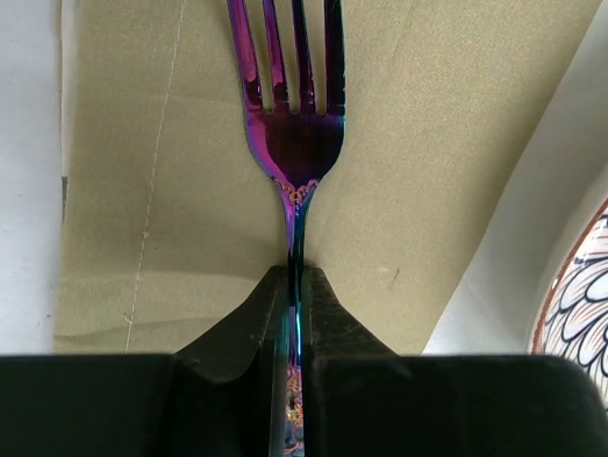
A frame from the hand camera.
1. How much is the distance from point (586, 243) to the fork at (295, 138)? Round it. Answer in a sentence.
It's about 11 centimeters.
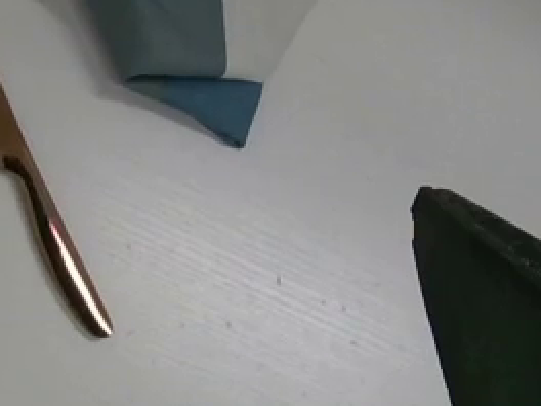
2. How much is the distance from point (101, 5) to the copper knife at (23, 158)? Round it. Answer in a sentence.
It's about 9 centimeters.
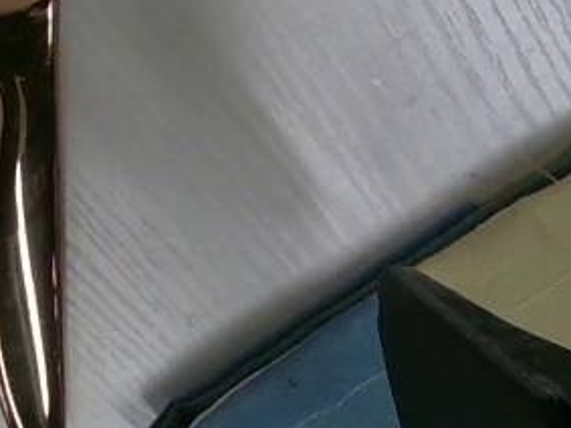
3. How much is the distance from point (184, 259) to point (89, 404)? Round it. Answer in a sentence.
It's about 5 centimeters.
